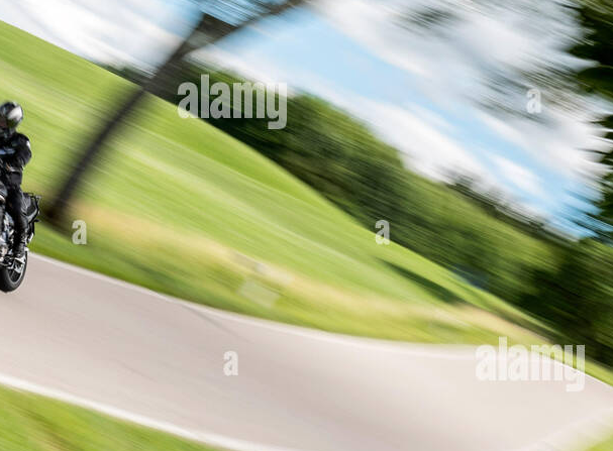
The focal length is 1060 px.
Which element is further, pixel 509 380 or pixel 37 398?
pixel 509 380

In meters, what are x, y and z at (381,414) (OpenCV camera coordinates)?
(0.92, 2.34, 13.55)

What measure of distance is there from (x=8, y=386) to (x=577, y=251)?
2864 cm

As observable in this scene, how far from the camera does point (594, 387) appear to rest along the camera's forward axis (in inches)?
1161

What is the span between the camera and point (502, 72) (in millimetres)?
11972

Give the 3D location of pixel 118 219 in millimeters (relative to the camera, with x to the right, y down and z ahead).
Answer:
(-3332, -105, 18714)

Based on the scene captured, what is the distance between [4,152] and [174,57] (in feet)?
17.7

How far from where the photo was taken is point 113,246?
54.9 feet

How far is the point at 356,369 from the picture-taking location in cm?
1651

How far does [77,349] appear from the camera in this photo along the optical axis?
9.83 meters

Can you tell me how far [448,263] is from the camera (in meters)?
51.6

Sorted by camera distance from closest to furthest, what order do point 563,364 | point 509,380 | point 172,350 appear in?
1. point 172,350
2. point 509,380
3. point 563,364

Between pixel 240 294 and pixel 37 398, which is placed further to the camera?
pixel 240 294

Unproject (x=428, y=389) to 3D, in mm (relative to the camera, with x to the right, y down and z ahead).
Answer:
(1934, 2613, 17396)

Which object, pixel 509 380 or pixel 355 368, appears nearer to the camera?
pixel 355 368

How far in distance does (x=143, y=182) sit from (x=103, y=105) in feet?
45.7

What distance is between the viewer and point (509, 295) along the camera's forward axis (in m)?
48.9

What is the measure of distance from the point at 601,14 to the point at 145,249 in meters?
14.2

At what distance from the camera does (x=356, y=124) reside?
184 ft

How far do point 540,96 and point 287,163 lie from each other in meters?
44.1

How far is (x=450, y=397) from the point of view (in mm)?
17622

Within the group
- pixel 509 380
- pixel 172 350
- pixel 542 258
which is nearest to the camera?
pixel 172 350

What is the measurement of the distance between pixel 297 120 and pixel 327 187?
12.8 ft
